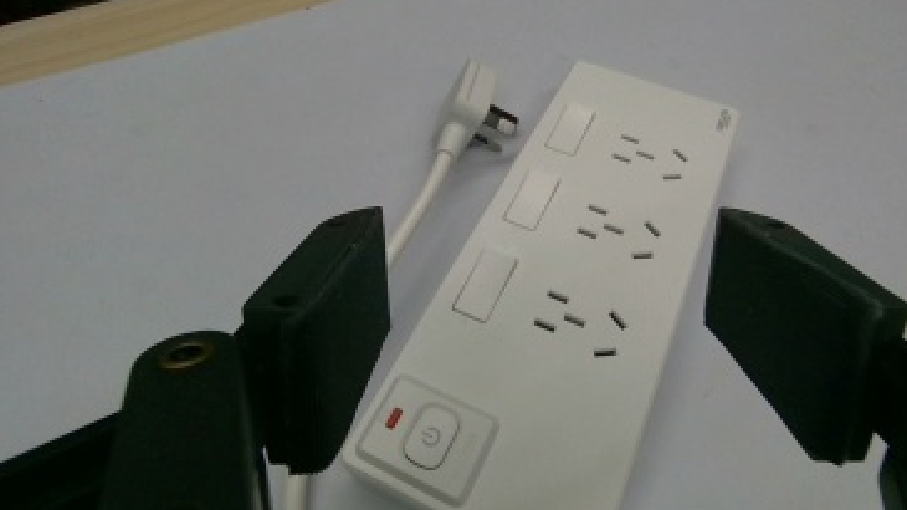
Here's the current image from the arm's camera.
Please work out how wide the power button at (436, 429) is. In inches, please. -> 0.5 inches
distance from the power strip at (498, 434) to the power button at (436, 429), in inches? -> 0.8 inches
The power button at (436, 429) — depth, in inches? -> 6.8 inches
